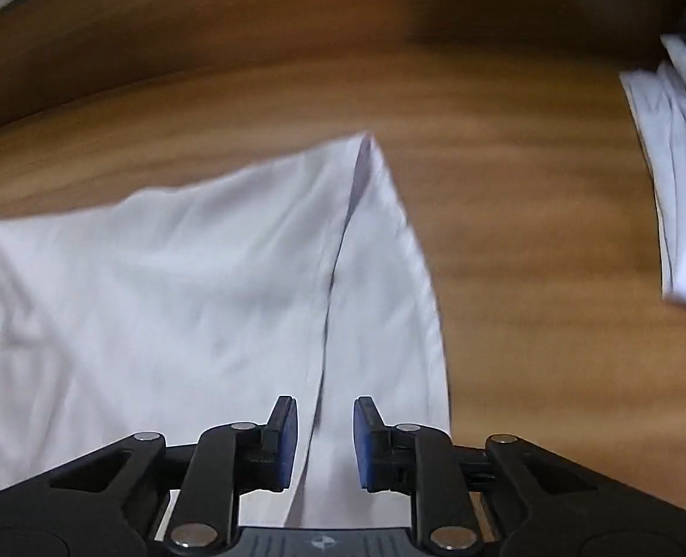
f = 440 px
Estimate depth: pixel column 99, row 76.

0.351 m

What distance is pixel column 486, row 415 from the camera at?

0.216 m

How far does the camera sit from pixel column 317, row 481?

0.215 m

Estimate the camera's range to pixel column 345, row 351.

0.235 m

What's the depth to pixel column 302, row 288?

0.248 m

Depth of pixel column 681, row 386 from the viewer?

0.196 m

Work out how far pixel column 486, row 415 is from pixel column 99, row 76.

0.429 m

